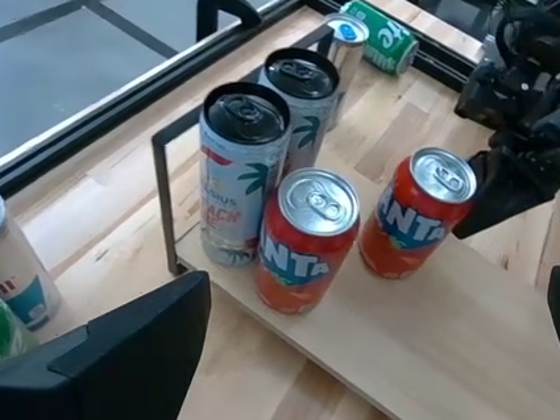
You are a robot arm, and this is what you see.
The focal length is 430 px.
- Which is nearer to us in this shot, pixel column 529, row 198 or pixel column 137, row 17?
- Pixel column 529, row 198.
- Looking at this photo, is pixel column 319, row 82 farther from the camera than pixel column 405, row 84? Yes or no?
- No.
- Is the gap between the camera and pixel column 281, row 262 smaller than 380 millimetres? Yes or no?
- Yes.
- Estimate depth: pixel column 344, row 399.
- Around 369 millimetres.
